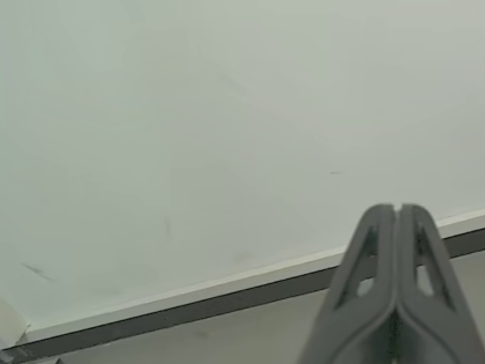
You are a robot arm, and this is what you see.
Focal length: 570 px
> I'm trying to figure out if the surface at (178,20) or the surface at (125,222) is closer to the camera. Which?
The surface at (178,20).
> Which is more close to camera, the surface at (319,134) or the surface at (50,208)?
The surface at (319,134).
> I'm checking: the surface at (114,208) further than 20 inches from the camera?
Yes.
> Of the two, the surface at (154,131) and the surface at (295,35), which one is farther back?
The surface at (154,131).
